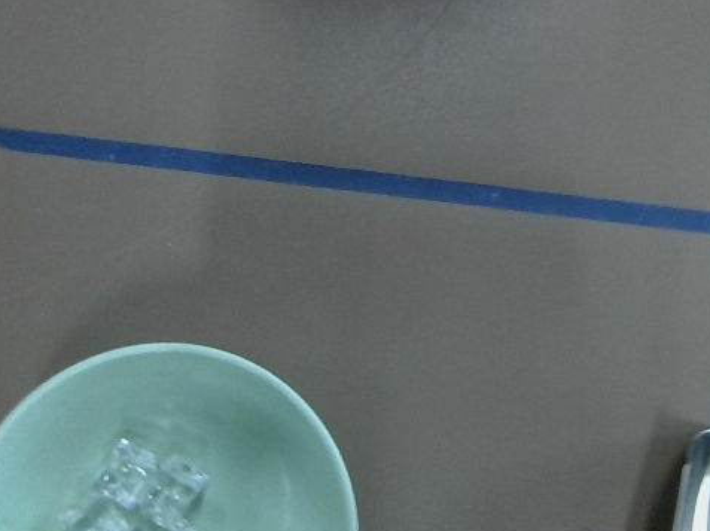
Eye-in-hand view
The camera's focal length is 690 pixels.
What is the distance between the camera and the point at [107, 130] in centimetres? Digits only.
31.0
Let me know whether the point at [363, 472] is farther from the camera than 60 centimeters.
No.
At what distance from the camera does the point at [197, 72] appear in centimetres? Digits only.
31.0
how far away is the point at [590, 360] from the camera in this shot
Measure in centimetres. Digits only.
30.0
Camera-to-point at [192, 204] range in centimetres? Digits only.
30.7
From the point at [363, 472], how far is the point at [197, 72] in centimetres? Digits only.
19.1
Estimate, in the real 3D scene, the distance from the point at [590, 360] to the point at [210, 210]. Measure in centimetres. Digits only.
18.0
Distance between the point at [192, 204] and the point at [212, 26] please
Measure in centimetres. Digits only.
8.2
